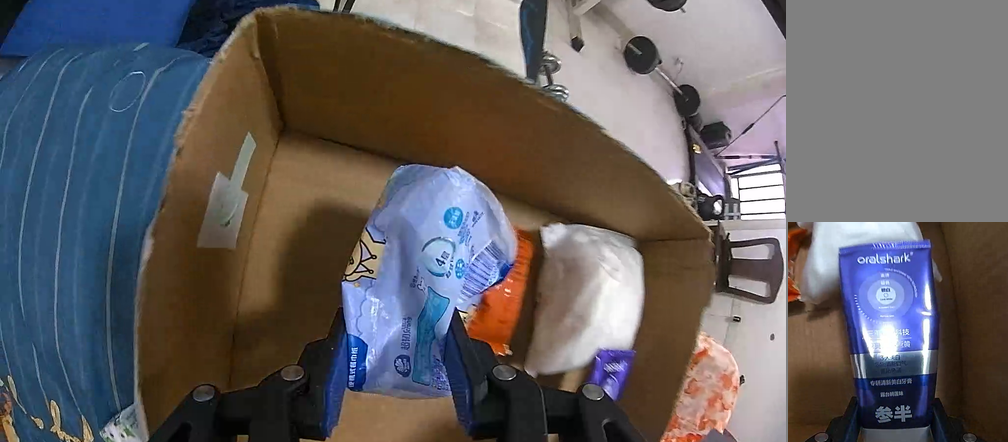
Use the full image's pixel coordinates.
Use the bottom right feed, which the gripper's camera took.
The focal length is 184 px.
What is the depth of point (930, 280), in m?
0.089
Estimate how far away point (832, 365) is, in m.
0.184
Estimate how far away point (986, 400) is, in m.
0.133
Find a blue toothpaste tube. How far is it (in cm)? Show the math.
Pixel: (890, 331)
Edge pixels: (850, 355), (938, 348)
Span in pixels = sqrt((938 - 850)**2 + (355 - 348)**2) = 88 px
Actual span ~ 4.7 cm
Distance = focal length * actual span / span in pixels = 184 * 4.7 / 88 = 9.8 cm
